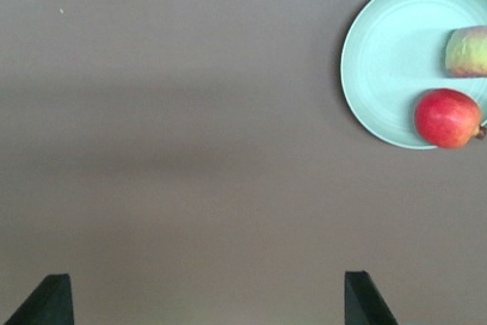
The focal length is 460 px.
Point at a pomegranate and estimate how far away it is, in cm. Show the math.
Position in the image: (447, 116)
Edges: (449, 89), (449, 147)
Size in the image = 147 - 89 = 58 px
True size ≈ 7.4 cm
Distance from the camera = focal length * true size / size in the image = 460 * 7.4 / 58 = 58.7 cm
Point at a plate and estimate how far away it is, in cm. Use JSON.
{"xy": [394, 48], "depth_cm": 61.2}
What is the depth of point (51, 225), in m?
0.702
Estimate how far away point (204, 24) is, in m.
0.622
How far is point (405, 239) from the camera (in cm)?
67.3
